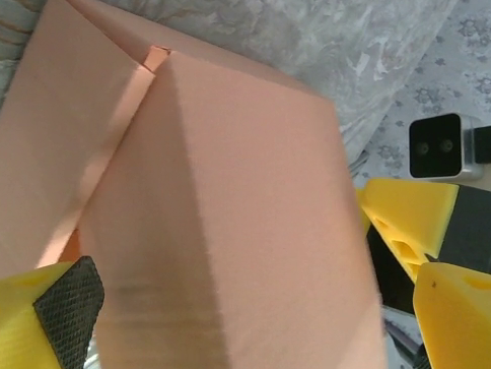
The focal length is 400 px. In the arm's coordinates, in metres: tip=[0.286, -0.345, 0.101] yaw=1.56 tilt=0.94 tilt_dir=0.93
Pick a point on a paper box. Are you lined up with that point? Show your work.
Paper box: pixel (223, 196)
Spot straight below the gripper: (51, 97)
Gap right in the picture ≈ 0.011 m
Gap up in the picture ≈ 0.002 m
Picture right, in the arm's axes = (cos(yaw), sin(yaw)) = (cos(1.56), sin(1.56)) = (0.011, 1.000)
Picture up, in the arm's axes = (-sin(yaw), cos(yaw)) = (-1.000, 0.011)
Move = gap right × picture right + gap up × picture up = 0.011 × (0.011, 1.000) + 0.002 × (-1.000, 0.011) = (-0.002, 0.011) m
Target = tip + move = (0.286, -0.345) + (-0.002, 0.011) = (0.284, -0.334) m
Length of the move = √((-0.002)² + 0.011²) = 0.011 m
Lined up (within 0.02 m)? 0.011 < 0.02, so yes
